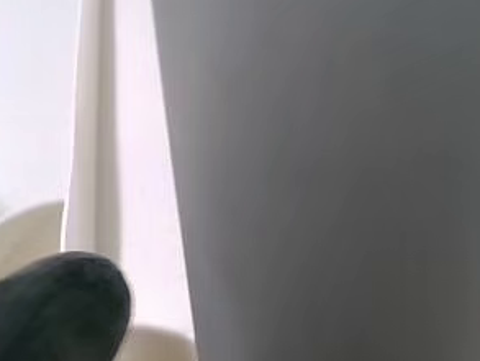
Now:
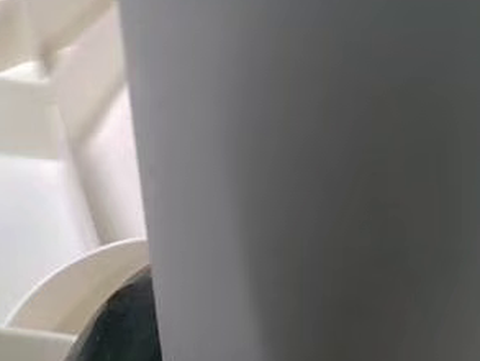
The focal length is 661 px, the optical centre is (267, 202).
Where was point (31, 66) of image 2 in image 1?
out of view
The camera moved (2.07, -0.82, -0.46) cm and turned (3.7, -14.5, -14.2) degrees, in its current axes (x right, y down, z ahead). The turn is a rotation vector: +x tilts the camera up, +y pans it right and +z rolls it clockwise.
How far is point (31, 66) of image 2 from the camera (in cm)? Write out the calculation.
In image 1: out of view, so can't triangulate
Depth by eye ~ 30.4 cm
